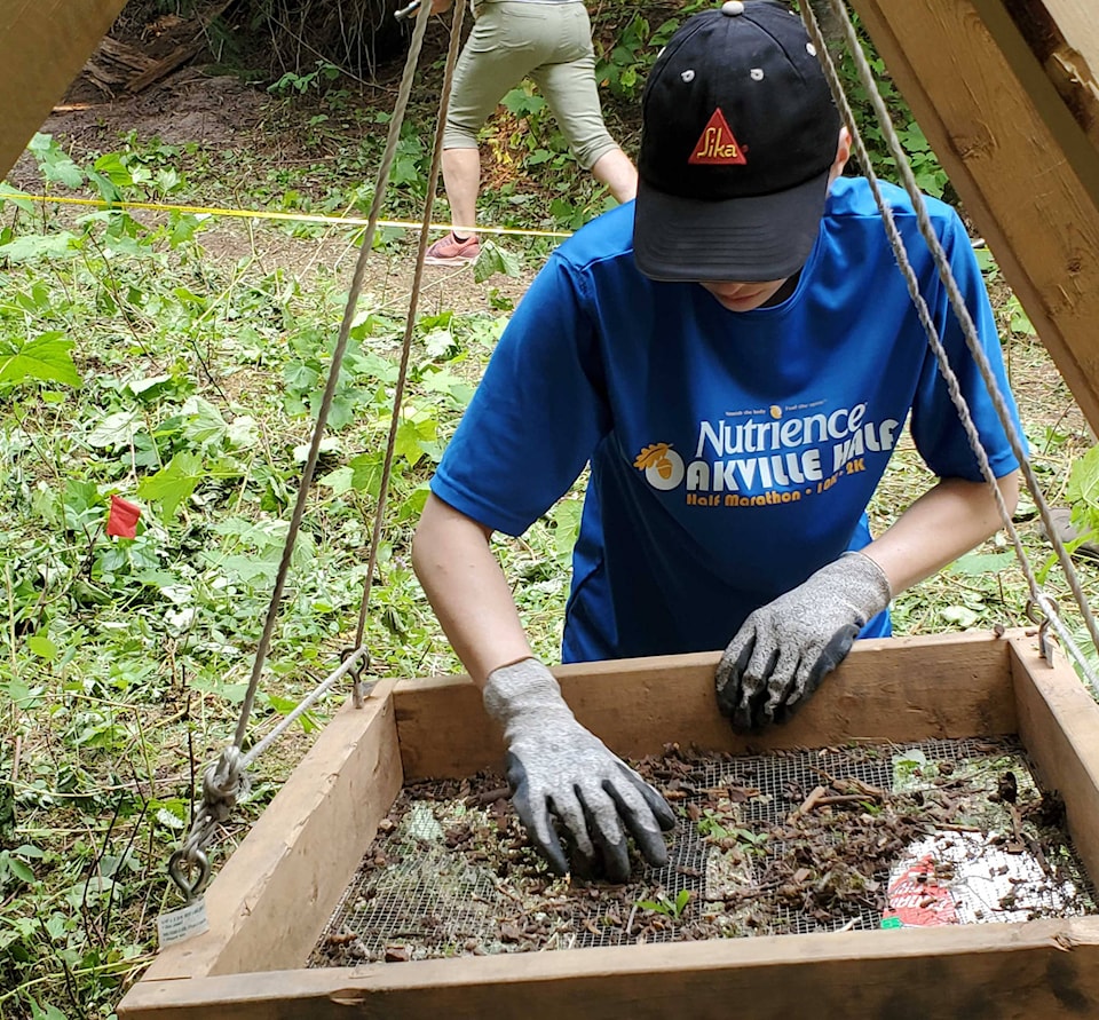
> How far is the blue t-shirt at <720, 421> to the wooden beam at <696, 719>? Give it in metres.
0.27
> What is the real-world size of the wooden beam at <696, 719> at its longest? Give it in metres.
0.55
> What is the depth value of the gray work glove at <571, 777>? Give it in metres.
1.52
